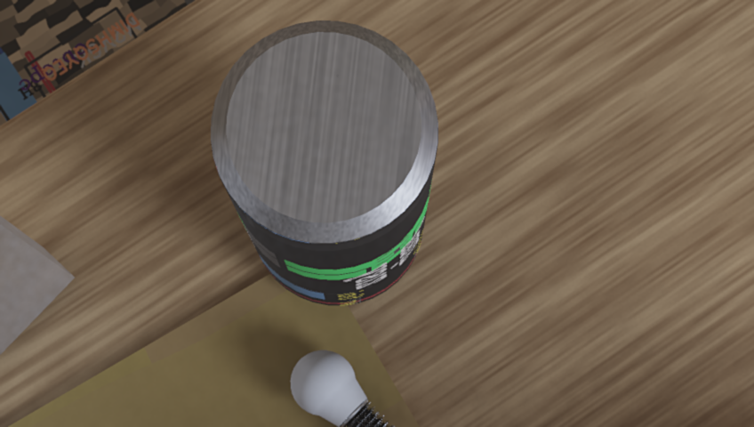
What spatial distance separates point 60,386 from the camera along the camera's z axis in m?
0.50

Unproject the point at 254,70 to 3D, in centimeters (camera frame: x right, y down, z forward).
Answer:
(-2.8, -3.3, 37.6)

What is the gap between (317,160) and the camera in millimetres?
372

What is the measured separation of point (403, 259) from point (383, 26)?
0.10m

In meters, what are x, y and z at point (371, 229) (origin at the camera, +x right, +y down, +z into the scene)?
(-0.001, 0.004, 0.373)

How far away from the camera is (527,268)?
506mm

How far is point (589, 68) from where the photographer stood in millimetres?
517

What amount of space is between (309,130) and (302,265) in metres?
0.05

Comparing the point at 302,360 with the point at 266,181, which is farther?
the point at 302,360

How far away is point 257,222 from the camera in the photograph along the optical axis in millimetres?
375

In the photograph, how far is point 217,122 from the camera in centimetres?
37.6

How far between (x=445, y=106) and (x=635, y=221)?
0.07m

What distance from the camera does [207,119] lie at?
514mm

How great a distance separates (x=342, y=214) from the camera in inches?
14.56

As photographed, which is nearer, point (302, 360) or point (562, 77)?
point (302, 360)

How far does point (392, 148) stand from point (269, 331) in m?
0.14

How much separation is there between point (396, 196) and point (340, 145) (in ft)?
0.06

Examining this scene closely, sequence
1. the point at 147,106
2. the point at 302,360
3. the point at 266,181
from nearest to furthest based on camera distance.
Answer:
the point at 266,181
the point at 302,360
the point at 147,106

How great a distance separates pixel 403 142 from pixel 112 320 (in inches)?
6.50

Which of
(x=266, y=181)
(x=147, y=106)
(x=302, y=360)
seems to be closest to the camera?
(x=266, y=181)

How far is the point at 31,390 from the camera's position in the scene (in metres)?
0.50

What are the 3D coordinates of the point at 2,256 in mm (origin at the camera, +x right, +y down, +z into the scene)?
(-98, 11, 425)
